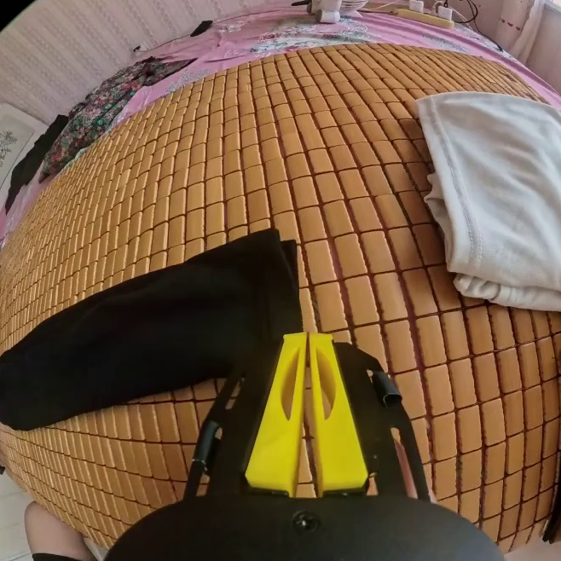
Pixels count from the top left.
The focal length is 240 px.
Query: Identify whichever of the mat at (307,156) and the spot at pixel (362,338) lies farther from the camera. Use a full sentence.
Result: Of the mat at (307,156) and the spot at pixel (362,338), the one sitting further away is the mat at (307,156).
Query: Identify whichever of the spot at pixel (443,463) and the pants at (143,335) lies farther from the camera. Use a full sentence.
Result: Of the spot at pixel (443,463) and the pants at (143,335), the one sitting further away is the pants at (143,335).
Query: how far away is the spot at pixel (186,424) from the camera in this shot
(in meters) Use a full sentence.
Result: In camera coordinates, the spot at pixel (186,424) has a depth of 0.180 meters.
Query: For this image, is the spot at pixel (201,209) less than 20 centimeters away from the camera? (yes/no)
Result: no
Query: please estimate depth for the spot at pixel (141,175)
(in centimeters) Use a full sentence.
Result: Relative to the camera, the spot at pixel (141,175) sits at a depth of 32.3 centimeters.
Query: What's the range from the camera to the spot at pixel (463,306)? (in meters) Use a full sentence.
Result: The distance between the lens and the spot at pixel (463,306) is 0.157 meters.
